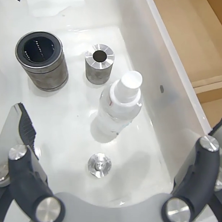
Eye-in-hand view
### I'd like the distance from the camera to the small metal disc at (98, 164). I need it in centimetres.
approximately 22.3 cm

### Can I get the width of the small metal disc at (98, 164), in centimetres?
approximately 3.1 cm

